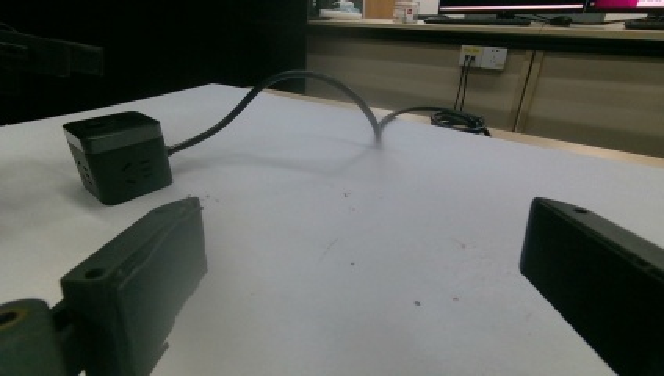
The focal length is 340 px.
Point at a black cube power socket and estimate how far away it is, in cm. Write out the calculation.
Pixel: (116, 141)
Opposite edges: (108, 116), (135, 196)
Size in the image = √((135 − 108)² + (196 − 116)²) = 84 px
True size ≈ 6.9 cm
Distance from the camera = focal length × true size ÷ size in the image = 340 × 6.9 ÷ 84 = 27.9 cm
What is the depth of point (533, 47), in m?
1.212
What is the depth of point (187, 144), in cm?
32.6
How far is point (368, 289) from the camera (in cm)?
19.2
